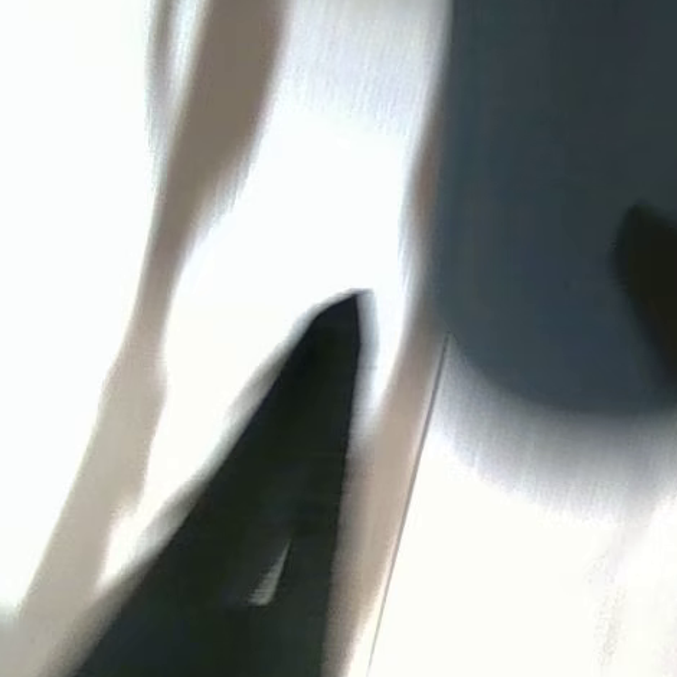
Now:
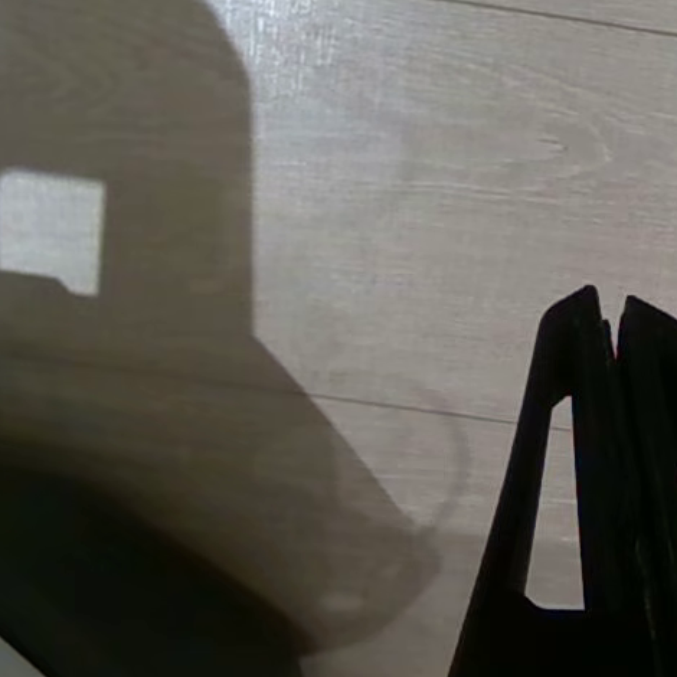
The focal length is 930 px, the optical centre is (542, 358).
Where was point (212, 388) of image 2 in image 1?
out of view
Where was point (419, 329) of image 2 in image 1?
out of view
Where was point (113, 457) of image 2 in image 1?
out of view
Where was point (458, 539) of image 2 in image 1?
out of view
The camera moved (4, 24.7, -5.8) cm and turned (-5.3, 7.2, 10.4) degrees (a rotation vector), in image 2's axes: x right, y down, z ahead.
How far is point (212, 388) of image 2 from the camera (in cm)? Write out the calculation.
Match in image 1: out of view, so can't triangulate
Depth by eye ≈ 46.0 cm
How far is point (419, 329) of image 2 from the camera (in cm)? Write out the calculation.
Match in image 1: out of view, so can't triangulate
Depth by eye ≈ 44.7 cm
